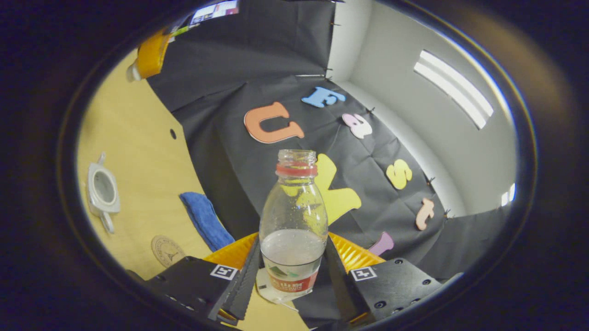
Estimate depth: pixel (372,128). About 104.8cm.
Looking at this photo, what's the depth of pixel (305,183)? About 11.7cm.
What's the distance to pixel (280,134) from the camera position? About 84.7cm.
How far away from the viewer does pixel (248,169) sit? About 70.0cm.
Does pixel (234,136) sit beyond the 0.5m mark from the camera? Yes.
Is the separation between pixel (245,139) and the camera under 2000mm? Yes.
